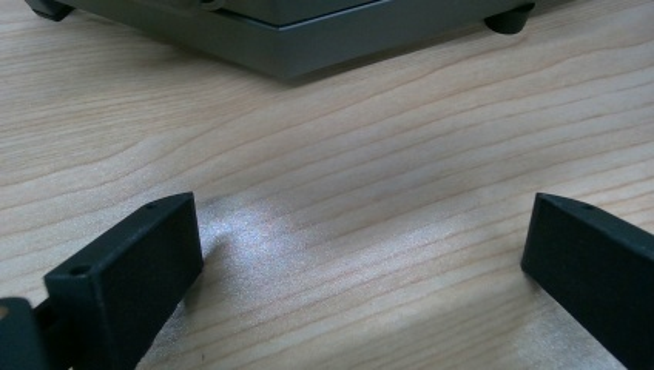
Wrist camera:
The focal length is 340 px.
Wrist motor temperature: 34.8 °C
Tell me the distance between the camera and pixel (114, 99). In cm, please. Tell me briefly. The picture puts pixel (114, 99) at a depth of 9.5 cm.
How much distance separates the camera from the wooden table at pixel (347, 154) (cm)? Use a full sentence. From the look of it, the wooden table at pixel (347, 154) is 8.8 cm from the camera.
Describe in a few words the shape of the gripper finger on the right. Blocky, with flat faces
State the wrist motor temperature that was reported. The wrist motor temperature is 34.8 °C.
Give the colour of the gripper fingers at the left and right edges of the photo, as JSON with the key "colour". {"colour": "black"}
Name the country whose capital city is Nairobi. Nairobi is the capital city of Kenya.
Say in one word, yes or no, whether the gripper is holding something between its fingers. No
